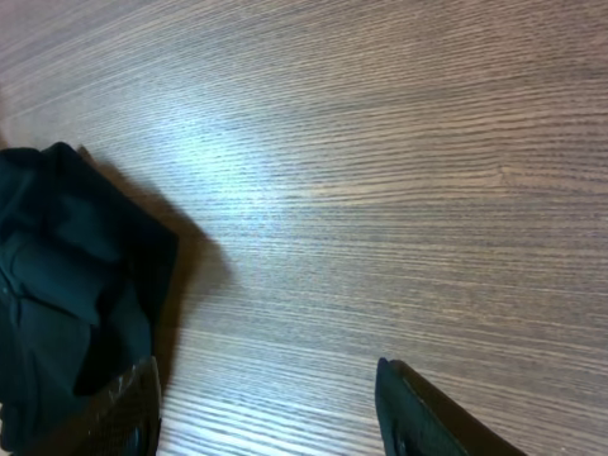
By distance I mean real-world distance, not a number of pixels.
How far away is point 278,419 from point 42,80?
34.1 centimetres

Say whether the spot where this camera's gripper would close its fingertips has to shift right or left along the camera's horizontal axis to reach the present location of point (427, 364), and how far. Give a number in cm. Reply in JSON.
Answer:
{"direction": "right", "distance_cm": 6.9}

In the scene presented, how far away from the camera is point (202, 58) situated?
269mm

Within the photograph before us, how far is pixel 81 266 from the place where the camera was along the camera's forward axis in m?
0.264

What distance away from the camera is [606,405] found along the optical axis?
184mm

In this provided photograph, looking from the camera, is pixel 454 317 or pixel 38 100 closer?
pixel 454 317

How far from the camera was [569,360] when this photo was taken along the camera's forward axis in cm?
18.9

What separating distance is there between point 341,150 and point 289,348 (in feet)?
0.398

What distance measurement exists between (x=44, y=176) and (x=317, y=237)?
0.666 ft

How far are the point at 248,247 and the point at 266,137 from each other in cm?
6.9

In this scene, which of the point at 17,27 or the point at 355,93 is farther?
the point at 17,27

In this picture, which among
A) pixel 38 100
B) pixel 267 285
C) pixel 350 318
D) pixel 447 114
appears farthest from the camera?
pixel 38 100

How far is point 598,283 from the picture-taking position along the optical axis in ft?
0.601

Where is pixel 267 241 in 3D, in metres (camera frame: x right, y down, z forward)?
(-0.023, 0.008, 0.252)

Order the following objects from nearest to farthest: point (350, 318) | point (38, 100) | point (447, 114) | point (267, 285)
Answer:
point (447, 114), point (350, 318), point (267, 285), point (38, 100)

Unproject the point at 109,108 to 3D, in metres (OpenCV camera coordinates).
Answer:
(-0.151, -0.093, 0.309)

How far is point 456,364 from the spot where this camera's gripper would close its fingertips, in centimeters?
14.4

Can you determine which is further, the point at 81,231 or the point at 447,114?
the point at 81,231

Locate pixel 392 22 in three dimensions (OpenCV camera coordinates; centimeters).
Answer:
(4.5, -10.7, 21.6)

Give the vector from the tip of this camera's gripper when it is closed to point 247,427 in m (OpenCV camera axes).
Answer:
(-0.030, 0.095, 0.169)

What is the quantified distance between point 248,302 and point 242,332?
21mm

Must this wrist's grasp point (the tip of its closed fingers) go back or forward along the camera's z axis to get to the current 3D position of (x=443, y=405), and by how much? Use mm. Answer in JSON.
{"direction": "back", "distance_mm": 24}

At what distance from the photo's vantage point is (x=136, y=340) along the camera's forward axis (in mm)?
284

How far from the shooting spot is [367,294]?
0.743 feet

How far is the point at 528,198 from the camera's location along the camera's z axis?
19.3 centimetres

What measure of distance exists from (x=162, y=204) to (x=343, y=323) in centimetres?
15.2

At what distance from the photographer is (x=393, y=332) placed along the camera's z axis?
0.221 metres
